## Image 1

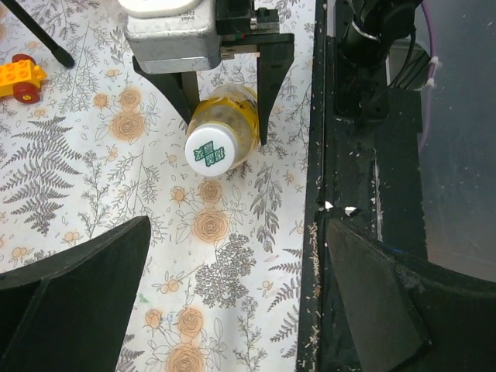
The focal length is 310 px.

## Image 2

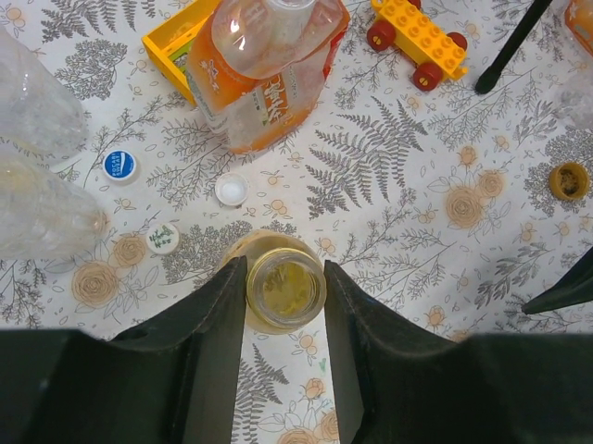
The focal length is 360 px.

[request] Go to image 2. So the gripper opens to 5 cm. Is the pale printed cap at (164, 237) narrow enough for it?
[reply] Yes
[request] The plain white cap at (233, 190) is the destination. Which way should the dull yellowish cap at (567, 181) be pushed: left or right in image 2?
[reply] left
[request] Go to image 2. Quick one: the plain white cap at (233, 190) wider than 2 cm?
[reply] Yes
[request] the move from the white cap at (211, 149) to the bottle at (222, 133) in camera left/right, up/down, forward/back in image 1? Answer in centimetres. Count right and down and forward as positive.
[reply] (0.7, -0.8, -0.3)
